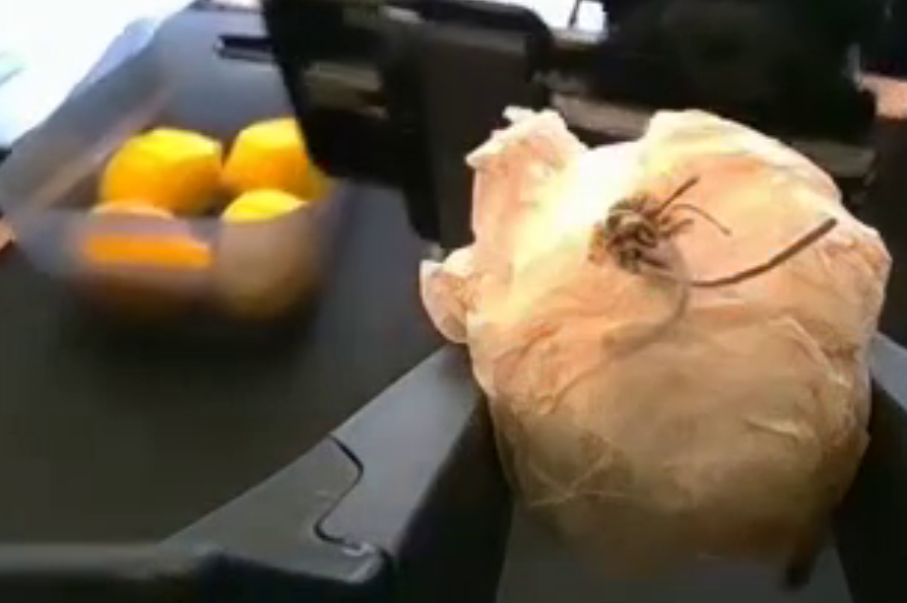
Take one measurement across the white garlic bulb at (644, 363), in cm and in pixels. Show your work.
Real span ~ 4.4 cm
Edge pixels: (618, 562), (678, 111)
Apparent span = sqrt((678 - 618)**2 + (562 - 111)**2) = 455 px
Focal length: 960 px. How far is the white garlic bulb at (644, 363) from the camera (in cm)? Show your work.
Distance = focal length * real span / apparent span = 960 * 4.4 / 455 = 9.3 cm
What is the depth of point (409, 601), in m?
0.060
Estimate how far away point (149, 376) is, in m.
0.434
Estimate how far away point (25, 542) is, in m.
0.364
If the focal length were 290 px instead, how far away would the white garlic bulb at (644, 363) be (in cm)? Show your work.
Distance = focal length * real span / apparent span = 290 * 4.4 / 455 = 2.8 cm
